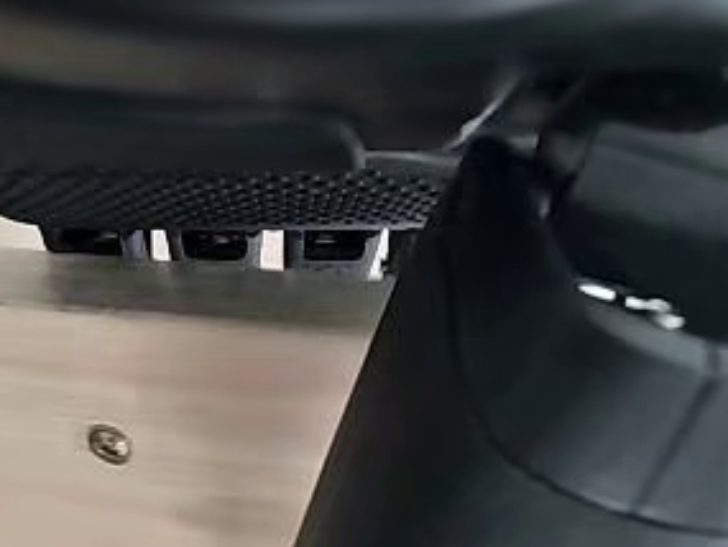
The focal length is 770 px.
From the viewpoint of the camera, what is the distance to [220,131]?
6.3 cm

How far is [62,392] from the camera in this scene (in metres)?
0.12

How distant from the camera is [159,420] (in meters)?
0.12

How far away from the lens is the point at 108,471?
0.12 m

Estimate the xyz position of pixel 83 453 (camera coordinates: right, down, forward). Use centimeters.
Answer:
(-4.7, 3.0, 12.3)

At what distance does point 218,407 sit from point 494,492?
0.06 meters

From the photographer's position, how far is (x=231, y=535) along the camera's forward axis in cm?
12.5

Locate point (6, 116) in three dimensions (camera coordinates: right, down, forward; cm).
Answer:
(-2.9, -1.2, 6.1)

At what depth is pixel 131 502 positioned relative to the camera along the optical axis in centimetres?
12.7

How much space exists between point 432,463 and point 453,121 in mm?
27

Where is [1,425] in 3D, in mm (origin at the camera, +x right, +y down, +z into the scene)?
(-61, 25, 123)

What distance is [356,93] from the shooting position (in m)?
0.06

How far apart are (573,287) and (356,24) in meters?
0.02

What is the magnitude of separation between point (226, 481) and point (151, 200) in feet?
0.18

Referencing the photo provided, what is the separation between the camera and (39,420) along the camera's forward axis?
4.79 inches

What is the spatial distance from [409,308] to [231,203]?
3.1 centimetres

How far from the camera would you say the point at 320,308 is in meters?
0.11

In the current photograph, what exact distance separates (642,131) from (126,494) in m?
0.10
